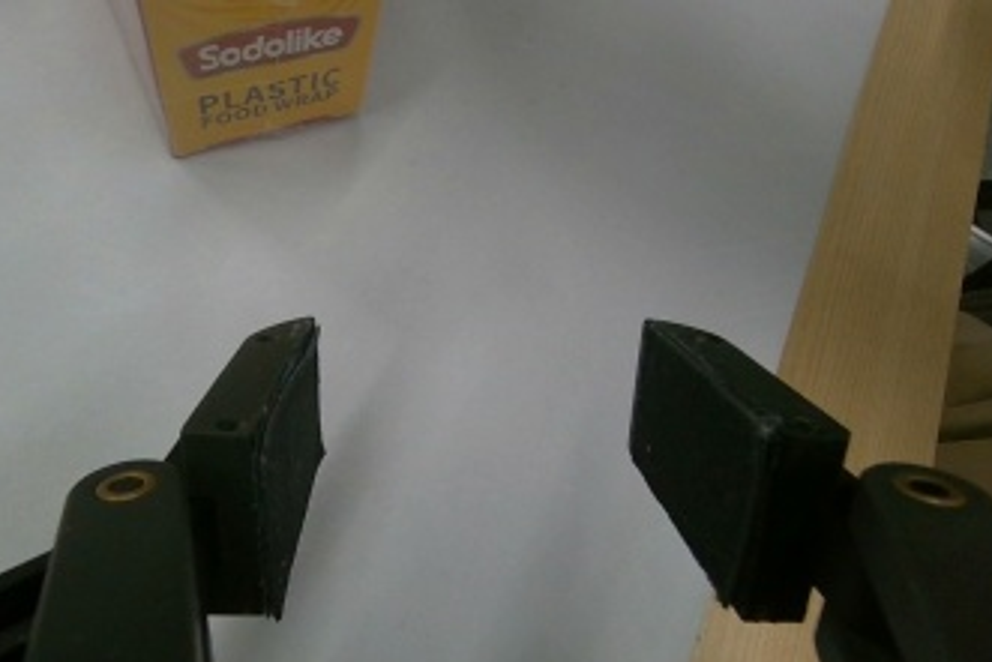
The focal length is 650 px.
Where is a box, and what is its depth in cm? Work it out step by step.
Position in the image: (253, 64)
Edges: (148, 77), (367, 77)
Span in pixels = 367 − 148 = 219 px
Real span ≈ 5.4 cm
Distance from the camera = focal length × real span ÷ span in pixels = 650 × 5.4 ÷ 219 = 16.0 cm
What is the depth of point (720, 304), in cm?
19.3
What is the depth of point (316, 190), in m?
0.174
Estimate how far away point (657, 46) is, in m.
0.220
